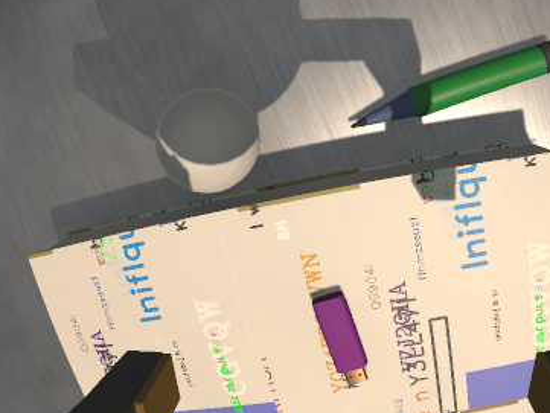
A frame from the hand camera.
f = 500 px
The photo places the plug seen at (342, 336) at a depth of 173 mm.
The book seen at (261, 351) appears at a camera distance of 187 mm.
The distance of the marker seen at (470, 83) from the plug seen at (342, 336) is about 106 mm.
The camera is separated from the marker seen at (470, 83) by 172 mm.
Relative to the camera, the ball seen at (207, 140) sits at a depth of 167 mm.
